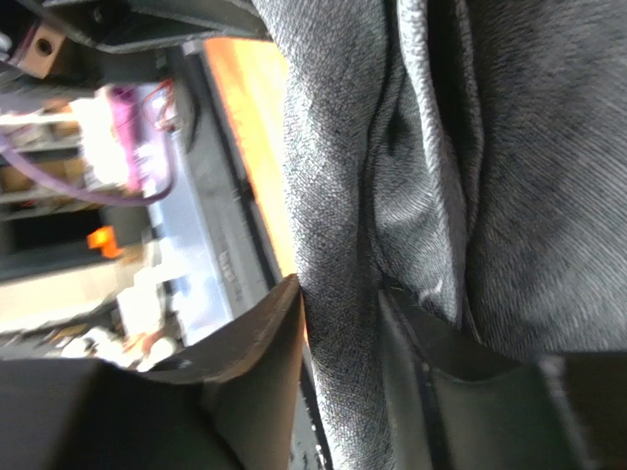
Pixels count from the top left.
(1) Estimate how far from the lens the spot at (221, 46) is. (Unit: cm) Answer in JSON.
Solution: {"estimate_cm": 29.6}
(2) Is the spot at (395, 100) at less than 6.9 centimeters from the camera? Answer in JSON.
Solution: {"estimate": false}
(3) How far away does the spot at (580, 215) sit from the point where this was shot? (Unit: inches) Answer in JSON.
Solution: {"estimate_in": 3.4}
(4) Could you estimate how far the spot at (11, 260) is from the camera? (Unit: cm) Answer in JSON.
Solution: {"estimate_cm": 476.8}
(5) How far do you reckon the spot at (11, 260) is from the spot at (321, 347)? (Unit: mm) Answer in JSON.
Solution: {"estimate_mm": 5662}
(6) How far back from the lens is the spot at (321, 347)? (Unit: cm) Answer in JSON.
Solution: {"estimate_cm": 13.4}
